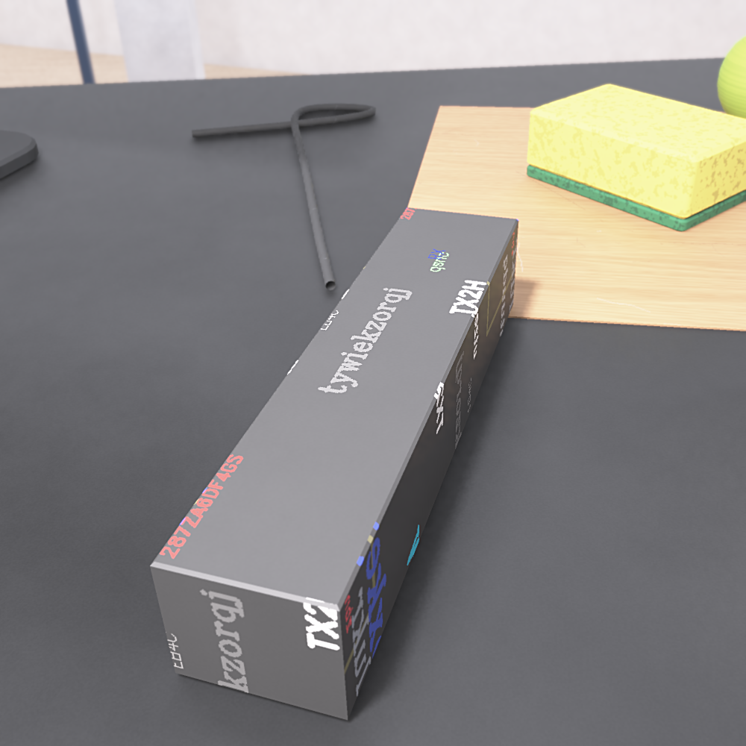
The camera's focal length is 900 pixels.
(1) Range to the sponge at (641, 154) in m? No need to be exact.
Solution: 0.41 meters
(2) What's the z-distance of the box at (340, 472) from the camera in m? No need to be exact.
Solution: 0.22 meters
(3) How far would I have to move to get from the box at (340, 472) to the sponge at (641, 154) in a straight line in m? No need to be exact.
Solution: 0.27 meters
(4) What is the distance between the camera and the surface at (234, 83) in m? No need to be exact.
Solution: 0.64 meters
